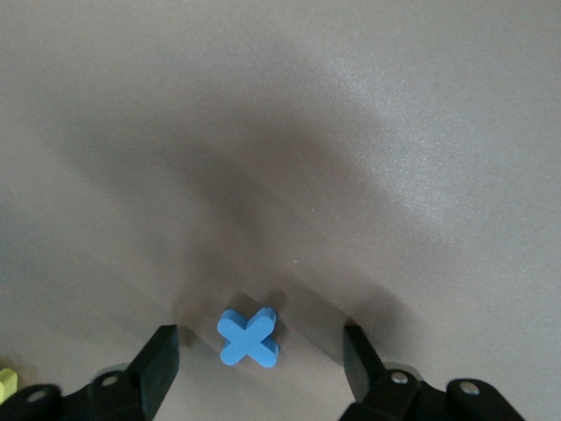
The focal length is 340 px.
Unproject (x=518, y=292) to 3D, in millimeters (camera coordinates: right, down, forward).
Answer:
(94, 32, 134)

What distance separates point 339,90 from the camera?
12.4 centimetres

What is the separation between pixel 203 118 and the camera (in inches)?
5.13

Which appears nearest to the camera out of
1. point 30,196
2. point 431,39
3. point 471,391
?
point 471,391

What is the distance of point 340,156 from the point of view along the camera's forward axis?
5.08 inches

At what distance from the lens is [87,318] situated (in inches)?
6.02

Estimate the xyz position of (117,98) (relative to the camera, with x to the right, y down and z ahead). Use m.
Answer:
(-0.064, -0.044, 0.131)

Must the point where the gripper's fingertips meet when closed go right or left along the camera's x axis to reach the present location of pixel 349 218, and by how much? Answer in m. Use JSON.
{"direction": "right", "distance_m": 0.037}

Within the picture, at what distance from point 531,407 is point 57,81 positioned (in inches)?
9.34

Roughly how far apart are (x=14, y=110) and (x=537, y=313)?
0.226 m

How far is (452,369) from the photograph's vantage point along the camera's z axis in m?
0.144

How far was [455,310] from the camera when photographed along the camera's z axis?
13.8cm

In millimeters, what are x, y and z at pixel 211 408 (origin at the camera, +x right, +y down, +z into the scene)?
(-33, 92, 157)

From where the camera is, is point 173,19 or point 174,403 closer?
point 173,19

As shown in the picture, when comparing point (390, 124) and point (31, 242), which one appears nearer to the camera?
point (390, 124)

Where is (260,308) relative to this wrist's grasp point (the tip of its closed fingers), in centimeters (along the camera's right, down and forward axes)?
(0.1, -1.9, -1.9)

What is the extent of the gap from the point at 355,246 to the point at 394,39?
77mm

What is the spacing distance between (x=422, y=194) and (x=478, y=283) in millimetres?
44

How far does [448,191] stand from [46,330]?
0.186 m

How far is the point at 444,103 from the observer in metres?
0.122

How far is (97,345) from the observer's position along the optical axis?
0.155 m

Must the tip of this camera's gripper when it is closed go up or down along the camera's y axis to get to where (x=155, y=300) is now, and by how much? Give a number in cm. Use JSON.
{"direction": "up", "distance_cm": 2.1}

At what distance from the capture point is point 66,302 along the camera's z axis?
152 millimetres

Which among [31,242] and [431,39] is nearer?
[431,39]

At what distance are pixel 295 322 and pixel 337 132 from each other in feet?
0.263

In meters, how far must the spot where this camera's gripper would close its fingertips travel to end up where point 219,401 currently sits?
0.034

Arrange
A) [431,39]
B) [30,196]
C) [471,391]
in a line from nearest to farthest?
1. [471,391]
2. [431,39]
3. [30,196]
